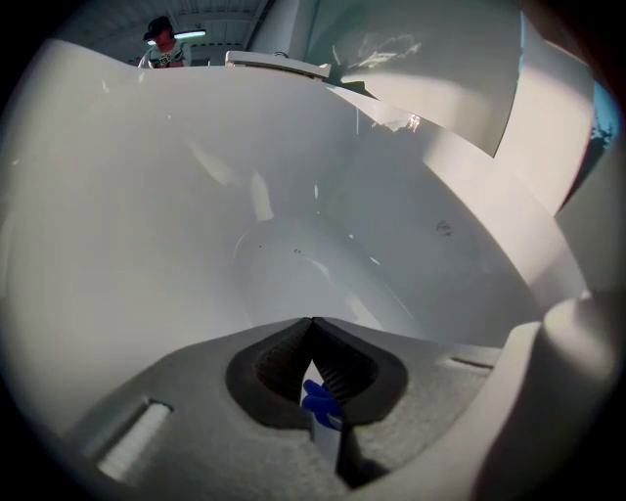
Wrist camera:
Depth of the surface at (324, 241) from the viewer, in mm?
486 mm
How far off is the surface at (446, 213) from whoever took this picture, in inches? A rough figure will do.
11 in
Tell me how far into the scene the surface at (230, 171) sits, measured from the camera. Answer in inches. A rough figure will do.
13 in
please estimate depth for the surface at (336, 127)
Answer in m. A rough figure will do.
0.41 m
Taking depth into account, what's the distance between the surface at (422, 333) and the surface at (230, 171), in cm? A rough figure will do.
67 cm
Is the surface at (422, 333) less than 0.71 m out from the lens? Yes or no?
Yes
